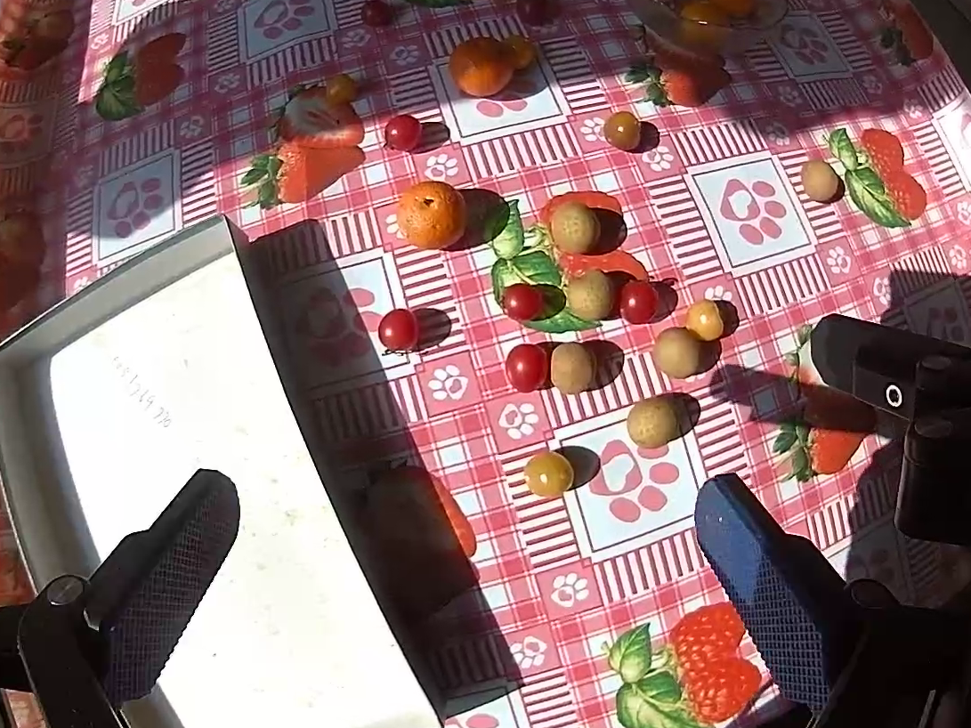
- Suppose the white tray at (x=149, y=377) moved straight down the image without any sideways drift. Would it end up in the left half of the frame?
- yes
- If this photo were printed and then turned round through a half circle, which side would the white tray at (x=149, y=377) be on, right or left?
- right
